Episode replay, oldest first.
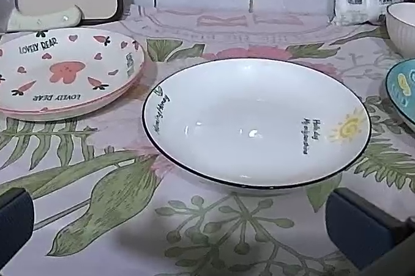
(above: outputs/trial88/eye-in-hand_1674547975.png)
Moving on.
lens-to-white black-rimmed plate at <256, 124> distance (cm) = 42.3
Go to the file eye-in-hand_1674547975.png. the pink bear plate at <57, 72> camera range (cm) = 52.4
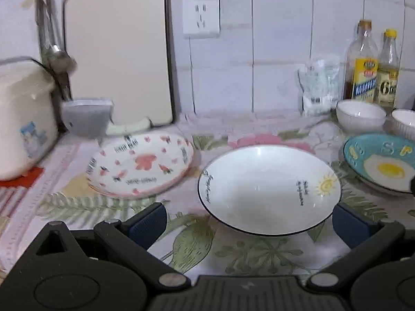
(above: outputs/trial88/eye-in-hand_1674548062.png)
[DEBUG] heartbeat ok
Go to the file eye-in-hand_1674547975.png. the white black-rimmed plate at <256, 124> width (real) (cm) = 20.1
